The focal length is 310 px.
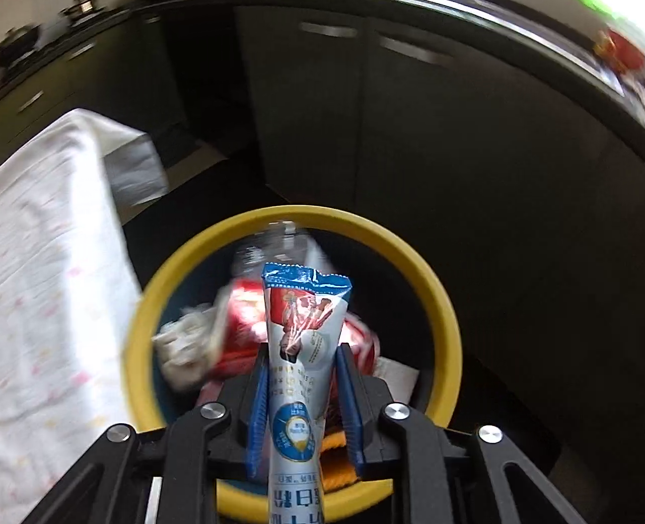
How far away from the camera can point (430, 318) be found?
0.207 m

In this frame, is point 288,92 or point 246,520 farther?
point 288,92

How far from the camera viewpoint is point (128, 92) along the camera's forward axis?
111.6cm

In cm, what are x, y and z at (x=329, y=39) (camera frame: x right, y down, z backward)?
(2.0, -41.2, -46.5)

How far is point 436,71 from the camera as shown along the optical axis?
376 mm

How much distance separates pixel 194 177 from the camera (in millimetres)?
1228

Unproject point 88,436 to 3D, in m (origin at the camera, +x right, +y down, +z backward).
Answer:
(-0.125, 0.093, -0.111)

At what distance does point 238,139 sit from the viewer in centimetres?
102.3

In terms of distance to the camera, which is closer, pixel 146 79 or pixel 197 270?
pixel 197 270

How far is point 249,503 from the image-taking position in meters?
0.132

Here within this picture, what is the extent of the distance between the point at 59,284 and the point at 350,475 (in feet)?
0.774

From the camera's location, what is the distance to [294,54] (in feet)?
1.812

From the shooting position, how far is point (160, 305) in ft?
0.698

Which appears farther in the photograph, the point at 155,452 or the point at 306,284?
the point at 306,284

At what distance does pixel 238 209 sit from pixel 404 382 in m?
1.005

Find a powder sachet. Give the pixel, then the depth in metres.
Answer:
(301, 376), 0.105 metres

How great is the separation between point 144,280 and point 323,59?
883mm

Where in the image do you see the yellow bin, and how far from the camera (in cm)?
(437, 310), 20.2 cm

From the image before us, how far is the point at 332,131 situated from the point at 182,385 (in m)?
0.605
